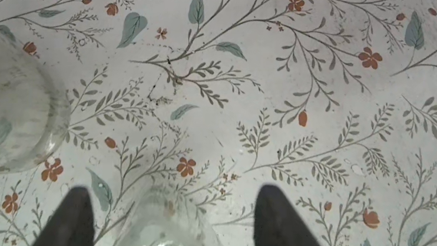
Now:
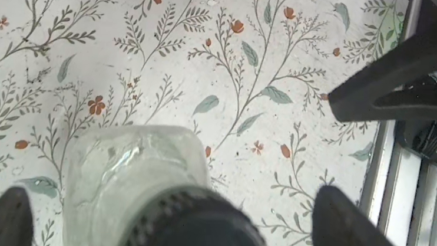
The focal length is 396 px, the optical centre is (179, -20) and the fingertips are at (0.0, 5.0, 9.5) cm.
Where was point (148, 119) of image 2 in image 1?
[220, 224]
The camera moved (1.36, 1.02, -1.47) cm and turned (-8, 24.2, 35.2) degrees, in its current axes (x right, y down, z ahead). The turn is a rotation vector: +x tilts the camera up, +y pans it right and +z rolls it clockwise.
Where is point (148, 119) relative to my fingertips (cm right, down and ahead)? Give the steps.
In image 1: (220, 224)
Lens distortion: small, but non-square pixels can throw off triangulation
Depth by eye ~ 32.5 cm
Right of the camera ~ -2.5 cm
Down from the camera ~ 10.7 cm
From the fingertips = (right, down, depth) - fingertips = (-2.5, 10.7, 32.5) - (0.0, 5.0, 9.5) = (-2.5, 5.7, 23.0) cm
Would the fingertips close on that exact spot? no
